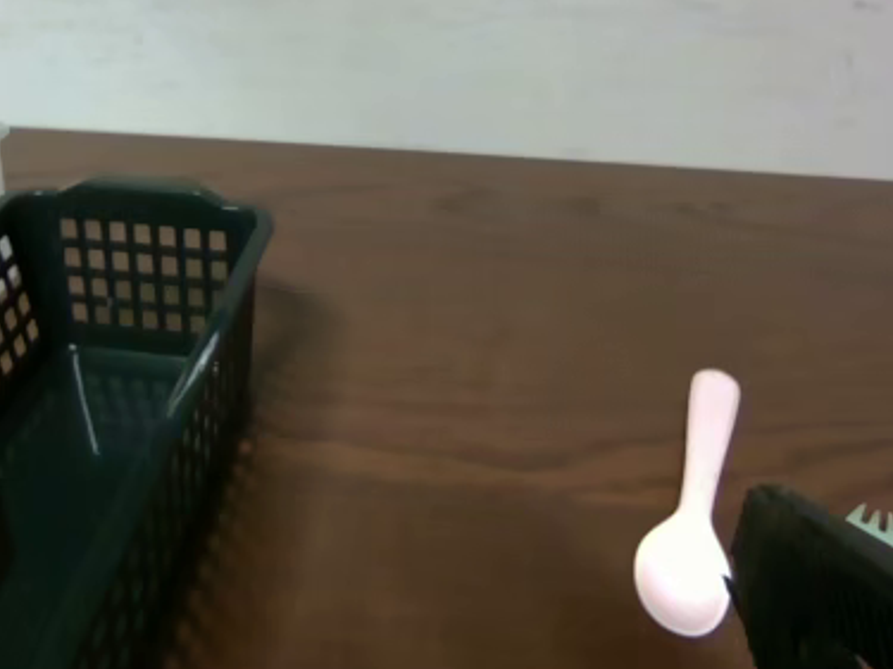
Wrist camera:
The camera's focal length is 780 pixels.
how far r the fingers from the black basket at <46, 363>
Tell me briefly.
Around 318 mm, I'd say.

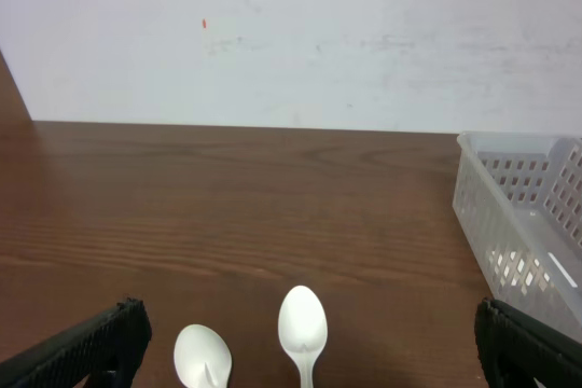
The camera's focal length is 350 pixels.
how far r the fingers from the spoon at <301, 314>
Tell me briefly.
Around 186 mm, I'd say.

